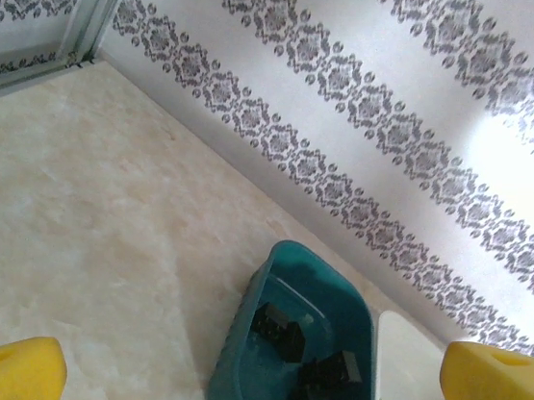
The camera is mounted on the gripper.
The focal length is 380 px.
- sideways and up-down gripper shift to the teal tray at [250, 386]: 0.1 inches to the left, 9.8 inches down
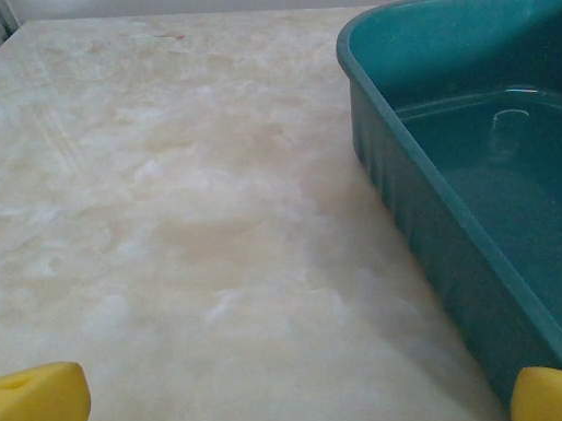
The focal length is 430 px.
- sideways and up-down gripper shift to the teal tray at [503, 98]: 4.9 inches to the right, 1.2 inches up
